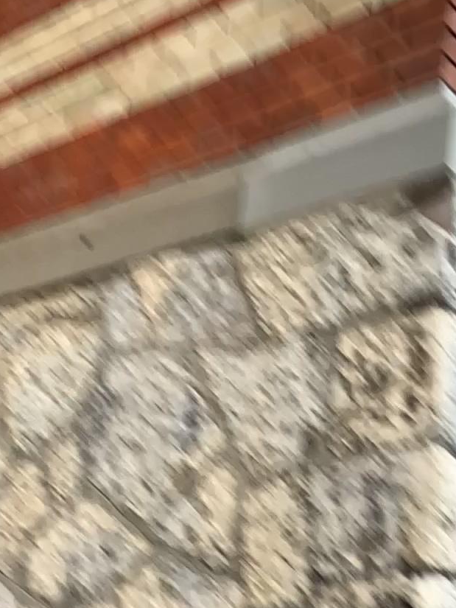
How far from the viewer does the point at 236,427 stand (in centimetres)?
263

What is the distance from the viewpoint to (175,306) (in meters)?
2.95

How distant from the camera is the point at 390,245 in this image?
8.67 ft

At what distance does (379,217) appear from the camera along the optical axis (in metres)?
2.67

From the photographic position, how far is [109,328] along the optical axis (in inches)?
120

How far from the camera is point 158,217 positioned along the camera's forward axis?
3.11 metres

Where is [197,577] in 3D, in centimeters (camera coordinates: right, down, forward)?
(-7, 61, 259)

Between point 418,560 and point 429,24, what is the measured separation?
1.38 m

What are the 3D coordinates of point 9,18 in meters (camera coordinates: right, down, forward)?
(-0.75, -0.97, 4.19)

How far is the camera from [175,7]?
3.57m

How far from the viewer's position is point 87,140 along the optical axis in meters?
3.62

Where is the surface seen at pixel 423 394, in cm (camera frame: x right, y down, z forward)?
(40, 18, 236)

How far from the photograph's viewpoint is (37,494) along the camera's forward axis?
3.07 m
